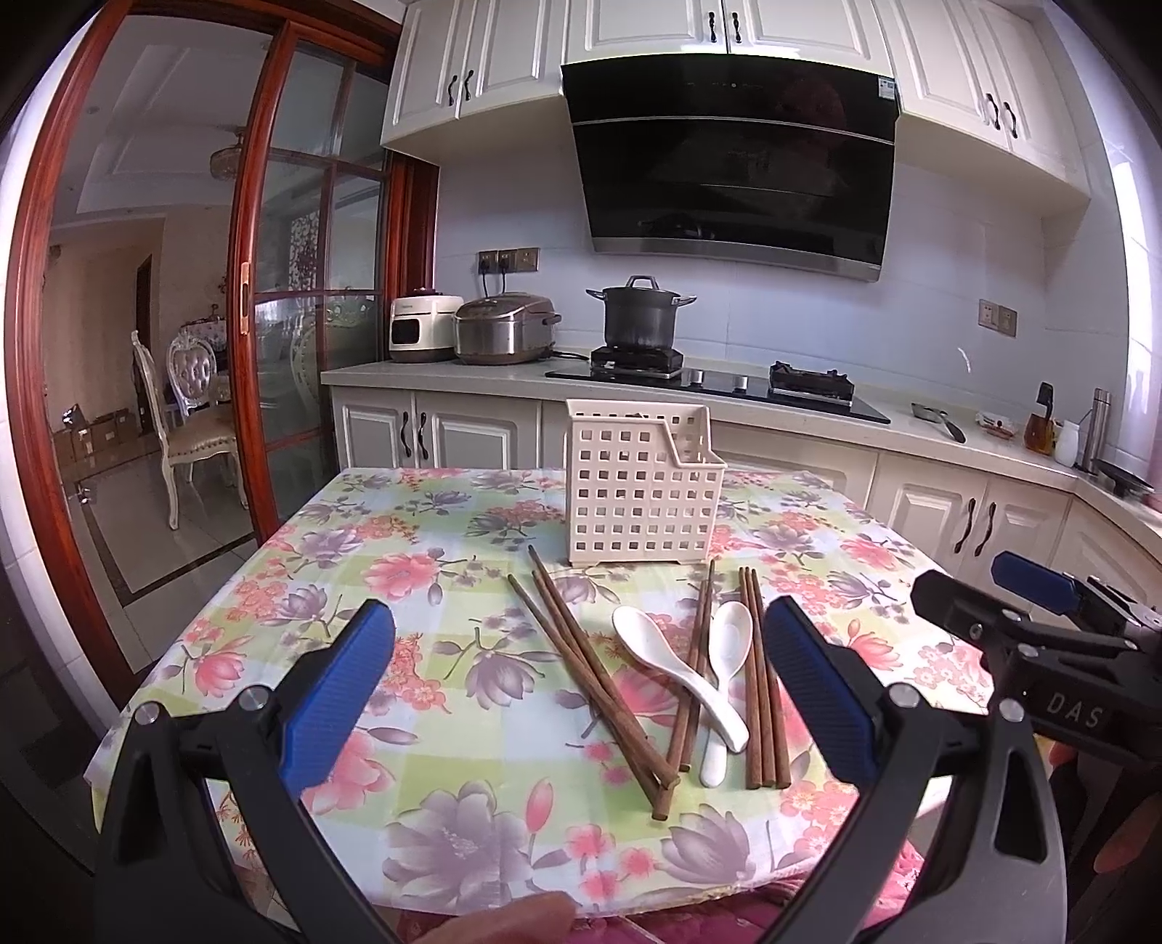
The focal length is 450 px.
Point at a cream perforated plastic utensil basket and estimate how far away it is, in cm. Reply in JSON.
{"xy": [643, 476], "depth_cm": 40.7}
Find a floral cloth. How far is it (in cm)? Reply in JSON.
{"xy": [478, 785], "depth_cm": 20.3}
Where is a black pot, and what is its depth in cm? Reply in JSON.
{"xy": [639, 316], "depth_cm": 108.0}
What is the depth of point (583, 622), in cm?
35.3
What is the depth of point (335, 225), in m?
1.284
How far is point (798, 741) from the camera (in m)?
0.229
